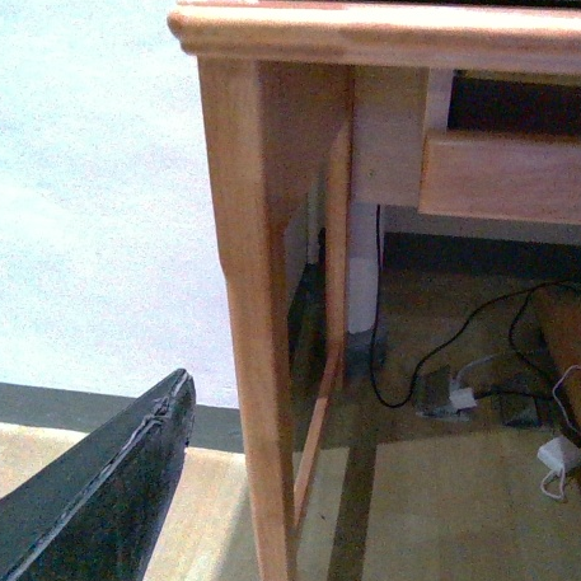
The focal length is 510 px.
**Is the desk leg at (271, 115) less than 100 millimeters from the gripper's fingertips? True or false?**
False

